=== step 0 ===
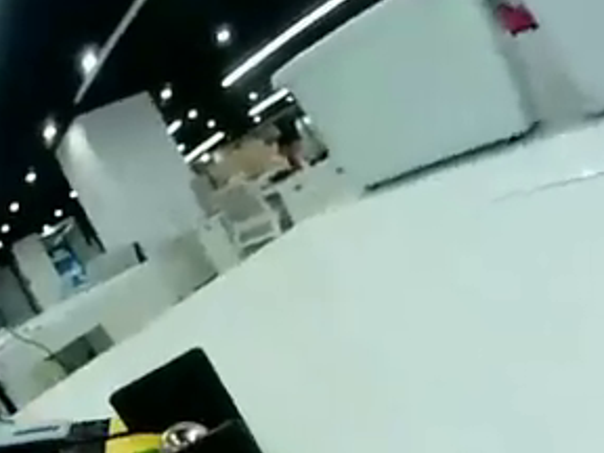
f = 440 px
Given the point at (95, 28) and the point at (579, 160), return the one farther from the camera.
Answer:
The point at (95, 28).
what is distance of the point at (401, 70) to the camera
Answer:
Approximately 0.70 m.
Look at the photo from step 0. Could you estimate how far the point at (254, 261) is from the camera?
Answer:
Approximately 0.69 m.
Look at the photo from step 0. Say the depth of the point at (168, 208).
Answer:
Approximately 4.54 m.
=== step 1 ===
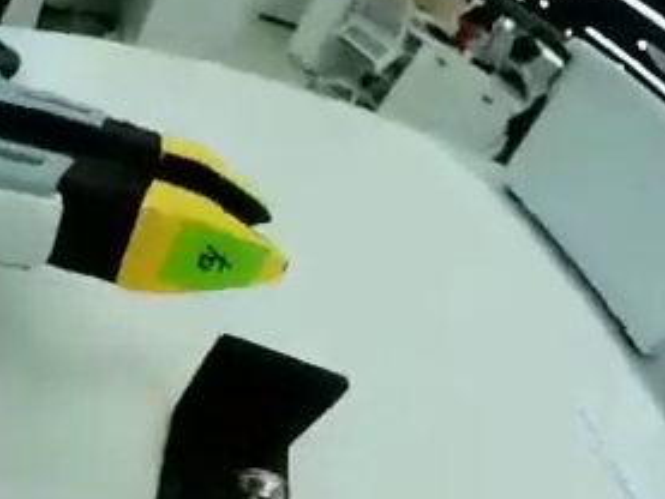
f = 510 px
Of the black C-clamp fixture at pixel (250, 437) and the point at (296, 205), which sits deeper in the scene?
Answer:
The point at (296, 205).
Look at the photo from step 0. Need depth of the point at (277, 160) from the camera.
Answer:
Approximately 4.40 m.
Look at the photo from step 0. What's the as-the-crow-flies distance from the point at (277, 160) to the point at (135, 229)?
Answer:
Approximately 1.62 m.
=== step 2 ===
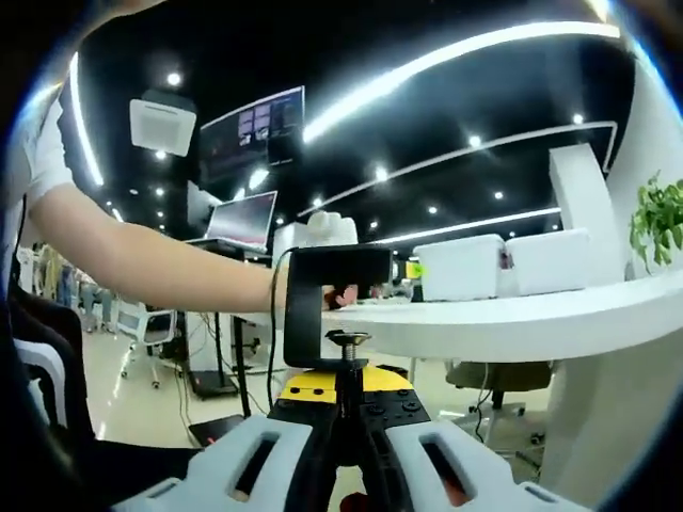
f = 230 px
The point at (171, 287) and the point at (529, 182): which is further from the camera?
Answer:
The point at (529, 182).
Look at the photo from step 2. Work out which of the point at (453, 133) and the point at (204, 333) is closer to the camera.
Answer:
The point at (204, 333).
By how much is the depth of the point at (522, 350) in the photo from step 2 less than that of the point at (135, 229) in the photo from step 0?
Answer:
4.25 m.
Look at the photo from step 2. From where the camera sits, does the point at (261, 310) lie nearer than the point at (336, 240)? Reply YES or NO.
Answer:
YES.
